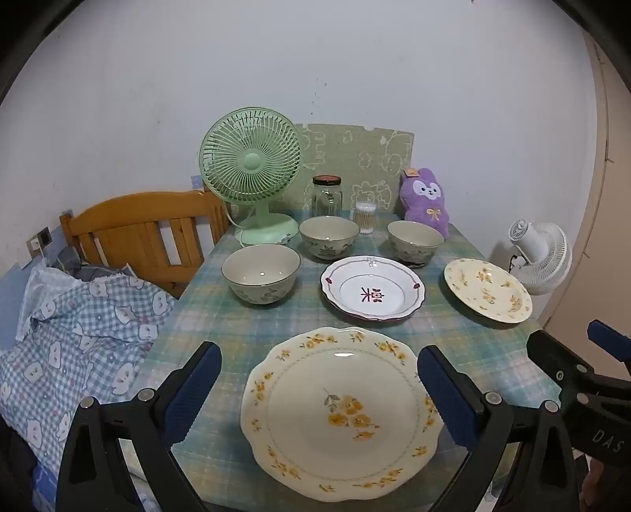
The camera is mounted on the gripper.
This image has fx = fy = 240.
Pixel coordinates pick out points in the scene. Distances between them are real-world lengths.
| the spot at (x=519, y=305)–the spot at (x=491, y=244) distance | 56.9 centimeters |
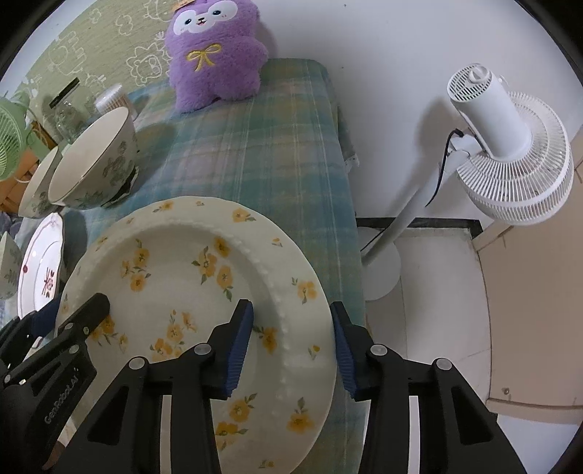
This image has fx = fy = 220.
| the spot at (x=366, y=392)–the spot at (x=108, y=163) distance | 23.0 centimeters |
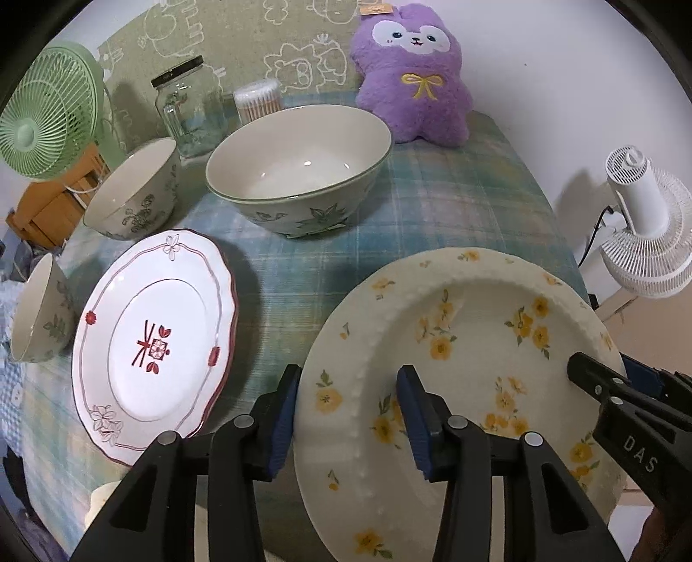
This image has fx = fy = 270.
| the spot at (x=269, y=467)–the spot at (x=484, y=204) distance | 24.8 centimeters |
